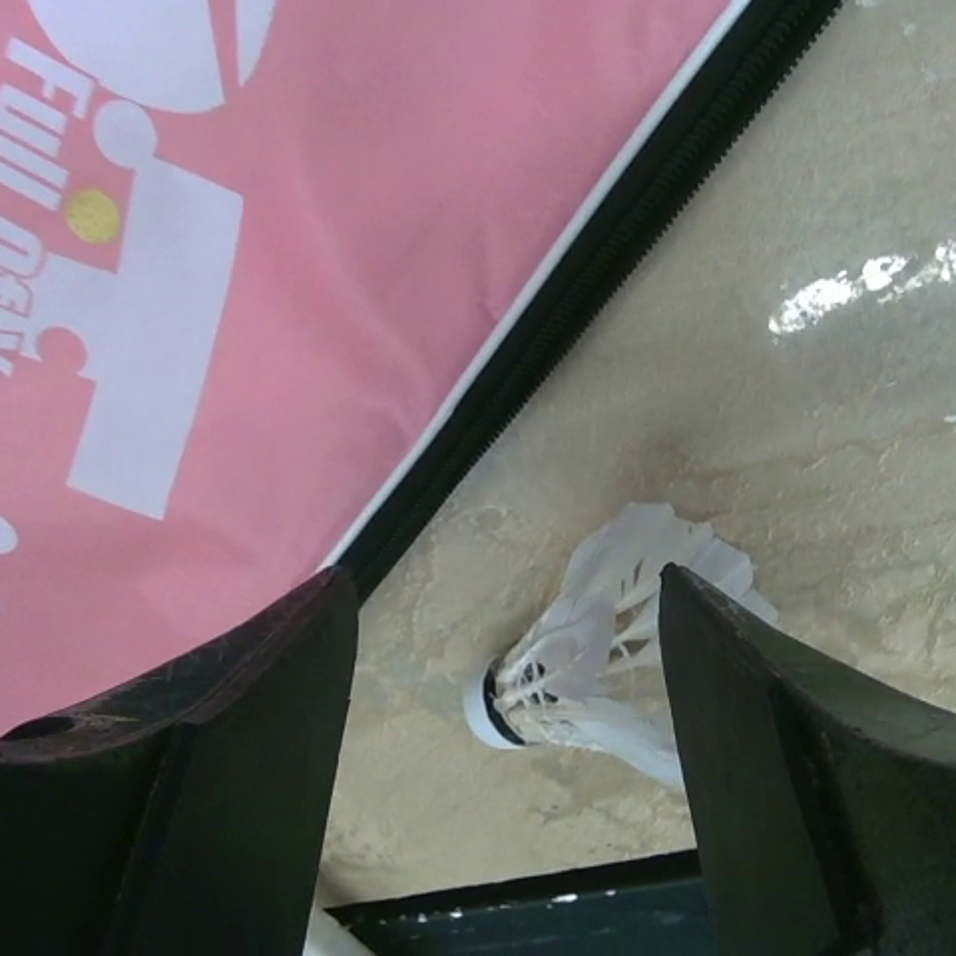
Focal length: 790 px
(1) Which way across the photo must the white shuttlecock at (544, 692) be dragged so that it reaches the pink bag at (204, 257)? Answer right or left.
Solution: left
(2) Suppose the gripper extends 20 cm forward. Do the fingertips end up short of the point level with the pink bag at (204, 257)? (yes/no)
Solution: no
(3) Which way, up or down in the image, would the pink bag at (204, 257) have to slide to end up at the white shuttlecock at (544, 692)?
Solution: down
